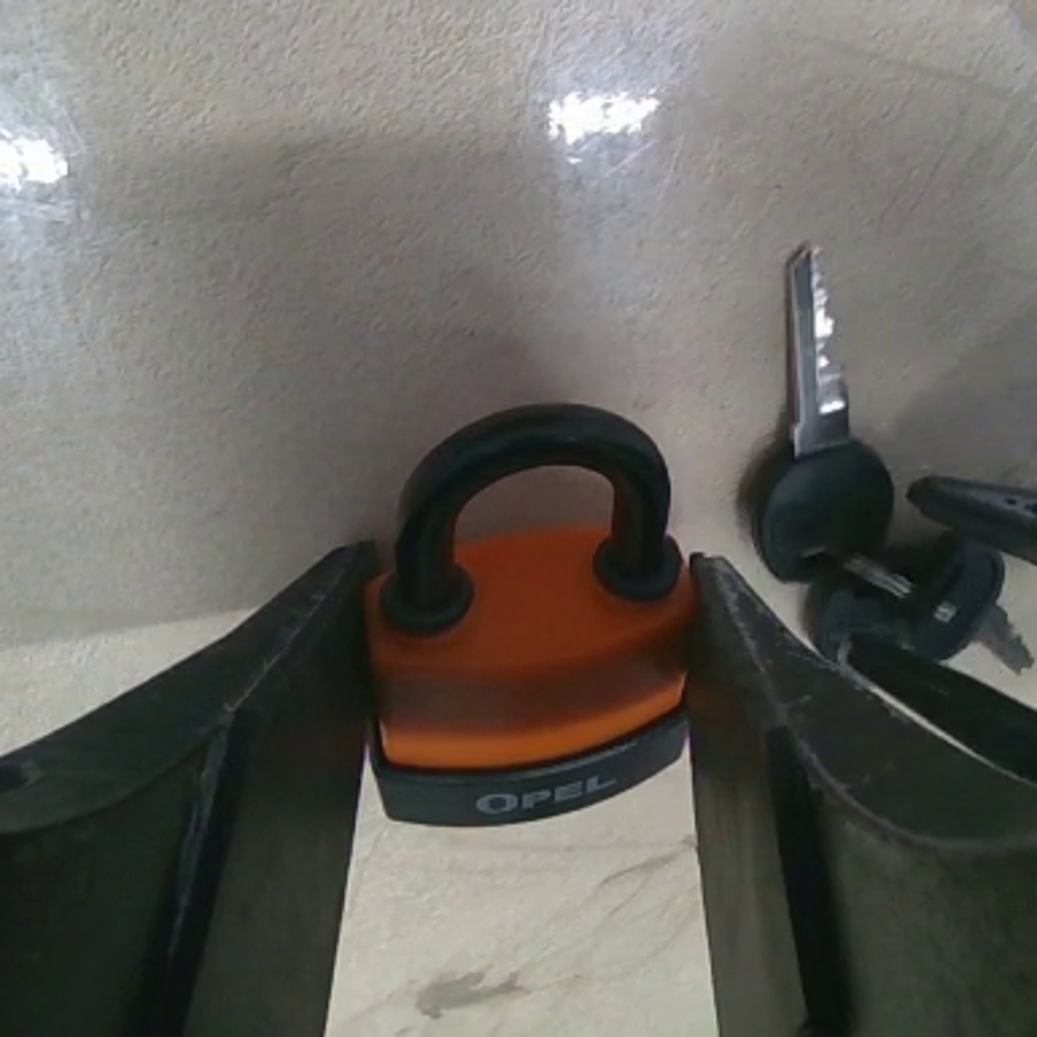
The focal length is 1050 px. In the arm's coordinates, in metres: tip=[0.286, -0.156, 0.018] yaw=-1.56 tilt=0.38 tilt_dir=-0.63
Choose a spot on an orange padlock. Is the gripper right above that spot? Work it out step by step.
Orange padlock: at (526, 653)
Spot straight below the gripper: (530, 572)
Offset right in the picture ≈ -0.006 m
Offset up in the picture ≈ 0.009 m (measured parallel to the ground, though from here the point appears below the landing spot)
Picture right, in the arm's axes = (cos(yaw), sin(yaw)) = (cos(-1.56), sin(-1.56)) = (0.011, -1.000)
Picture up, in the arm's axes = (-sin(yaw), cos(yaw)) = (1.000, 0.011)
Move = offset right * picture right + offset up * picture up = -0.006 * (0.011, -1.000) + 0.009 * (1.000, 0.011) = (0.009, 0.006) m
Goal = tip + move = (0.286, -0.156) + (0.009, 0.006) = (0.295, -0.150) m
Length of the move = sqrt(0.009^2 + 0.006^2) = 0.011 m
Lined up (within 0.02 m)? 0.011 < 0.02, so yes
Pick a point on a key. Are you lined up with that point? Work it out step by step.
Key: at (825, 486)
Spot straight below the gripper: (530, 572)
Offset right in the picture ≈ 0.046 m
Offset up in the picture ≈ 0.005 m
Picture right, in the arm's axes = (cos(yaw), sin(yaw)) = (cos(-1.56), sin(-1.56)) = (0.011, -1.000)
Picture up, in the arm's axes = (-sin(yaw), cos(yaw)) = (1.000, 0.011)
Move = offset right * picture right + offset up * picture up = 0.046 * (0.011, -1.000) + 0.005 * (1.000, 0.011) = (0.006, -0.046) m
Goal = tip + move = (0.286, -0.156) + (0.006, -0.046) = (0.292, -0.202) m
Length of the move = sqrt(0.006^2 + (-0.046)^2) = 0.046 m
Lined up (within 0.02 m)? 0.046 >= 0.02, so no
